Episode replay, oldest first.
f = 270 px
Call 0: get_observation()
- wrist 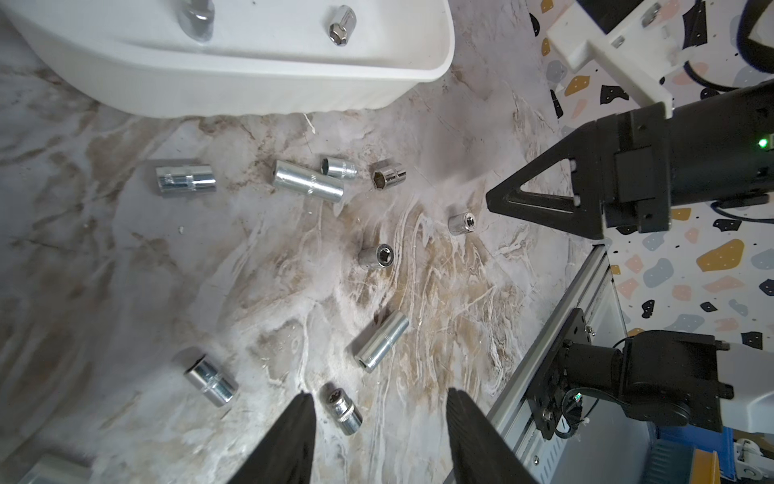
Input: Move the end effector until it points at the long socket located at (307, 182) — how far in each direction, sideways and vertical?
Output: 50 mm to the left, 45 mm up
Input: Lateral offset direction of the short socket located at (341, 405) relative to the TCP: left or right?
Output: left
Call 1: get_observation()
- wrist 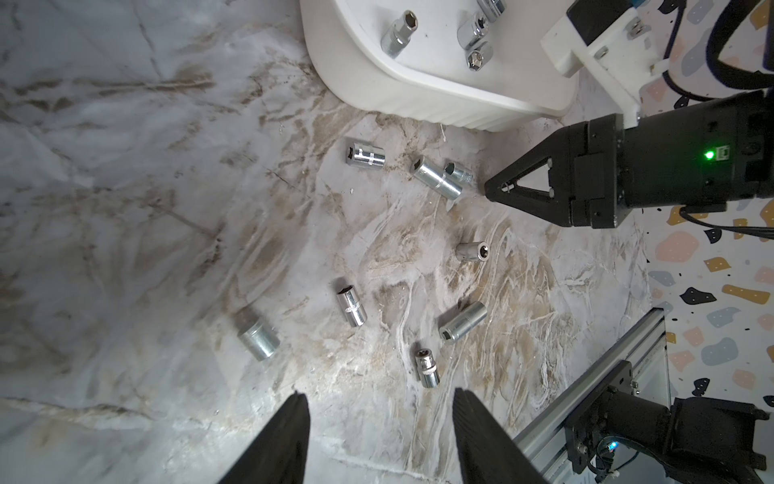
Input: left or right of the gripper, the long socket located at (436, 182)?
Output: right
